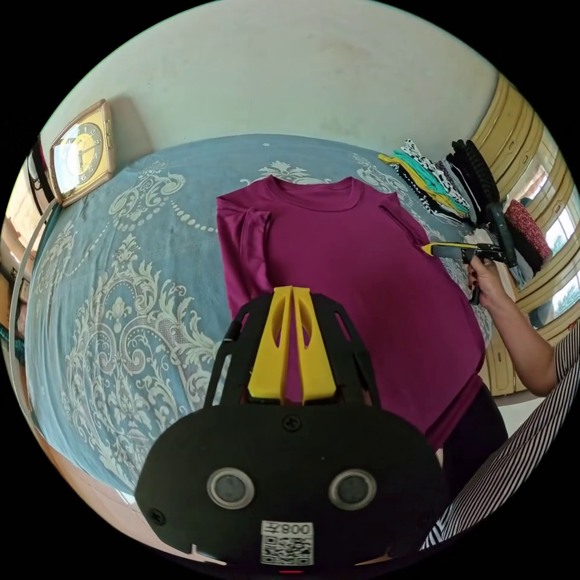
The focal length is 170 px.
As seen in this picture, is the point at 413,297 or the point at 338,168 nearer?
the point at 413,297

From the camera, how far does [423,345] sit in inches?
9.31

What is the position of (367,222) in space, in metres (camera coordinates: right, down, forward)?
(0.169, -0.161, 0.337)

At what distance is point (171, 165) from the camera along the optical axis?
0.337 meters

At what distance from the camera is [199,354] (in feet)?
0.631

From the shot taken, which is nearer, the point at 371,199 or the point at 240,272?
the point at 240,272

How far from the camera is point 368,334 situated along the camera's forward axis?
0.758 feet

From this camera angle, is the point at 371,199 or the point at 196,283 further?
the point at 371,199

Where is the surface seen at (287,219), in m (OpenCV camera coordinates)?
(-0.007, -0.143, 0.303)

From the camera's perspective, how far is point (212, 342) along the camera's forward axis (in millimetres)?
202

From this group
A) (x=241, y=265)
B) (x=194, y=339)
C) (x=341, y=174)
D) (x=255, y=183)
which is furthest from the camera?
(x=341, y=174)

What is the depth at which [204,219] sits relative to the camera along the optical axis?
10.94 inches

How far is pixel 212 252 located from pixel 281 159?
1.219 ft

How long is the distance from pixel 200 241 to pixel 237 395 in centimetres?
27.4

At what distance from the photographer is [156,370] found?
17.0 centimetres

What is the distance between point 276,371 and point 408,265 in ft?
1.161

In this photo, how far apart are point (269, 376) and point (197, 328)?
18.2 centimetres

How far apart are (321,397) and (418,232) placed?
0.482 metres

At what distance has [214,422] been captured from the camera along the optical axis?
4.5 cm

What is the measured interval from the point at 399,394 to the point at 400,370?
38mm

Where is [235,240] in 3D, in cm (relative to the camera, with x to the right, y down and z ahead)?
(-9.2, -8.8, 26.0)

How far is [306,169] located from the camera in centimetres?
39.8

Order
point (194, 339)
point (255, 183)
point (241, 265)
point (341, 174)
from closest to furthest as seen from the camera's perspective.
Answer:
point (194, 339)
point (241, 265)
point (255, 183)
point (341, 174)
